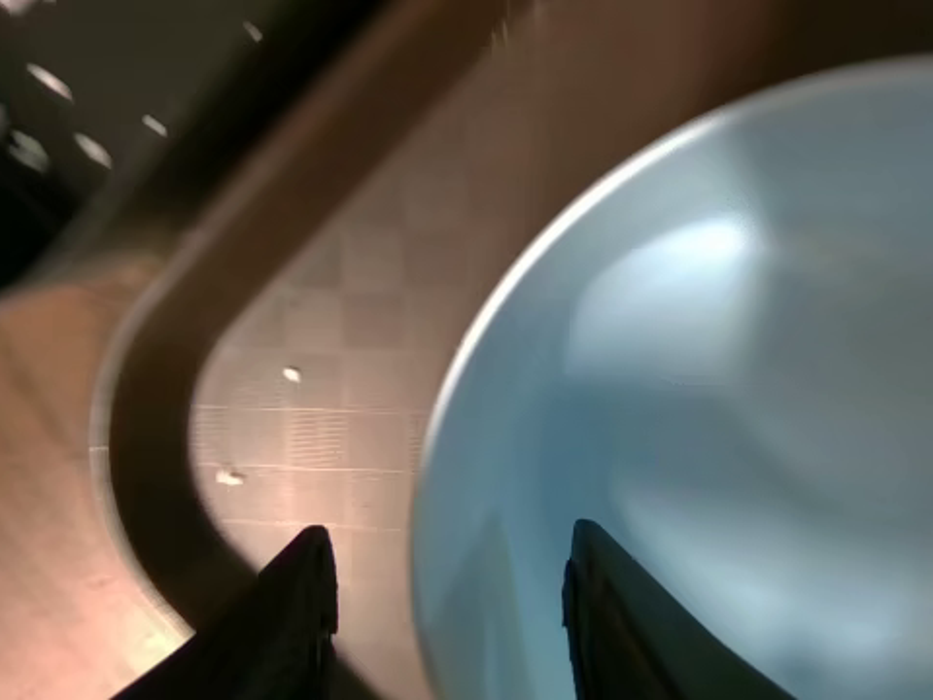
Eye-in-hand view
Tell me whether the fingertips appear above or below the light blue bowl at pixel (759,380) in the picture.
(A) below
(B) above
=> (A)
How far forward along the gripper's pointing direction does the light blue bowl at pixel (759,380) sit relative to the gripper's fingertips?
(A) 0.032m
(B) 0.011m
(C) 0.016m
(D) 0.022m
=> (A)
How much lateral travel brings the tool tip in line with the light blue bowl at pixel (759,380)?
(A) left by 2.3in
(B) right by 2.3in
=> (B)
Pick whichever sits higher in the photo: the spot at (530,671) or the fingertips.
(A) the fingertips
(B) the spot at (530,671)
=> (A)
